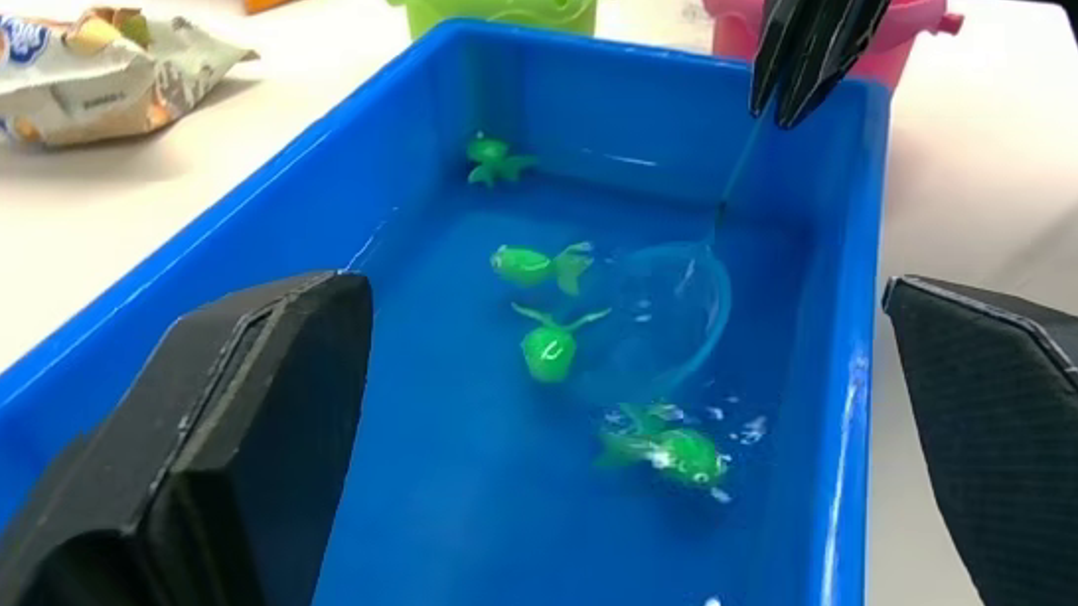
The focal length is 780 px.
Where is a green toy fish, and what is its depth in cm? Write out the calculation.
Position in the image: (520, 265)
Edges: (494, 269), (585, 269)
Apparent size = 585 − 494 = 91 px
True size ≈ 3.5 cm
Distance from the camera = focal length × true size / apparent size = 780 × 3.5 / 91 = 30.0 cm
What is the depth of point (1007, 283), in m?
0.330
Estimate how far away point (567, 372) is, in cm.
25.8
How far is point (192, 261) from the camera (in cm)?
21.2
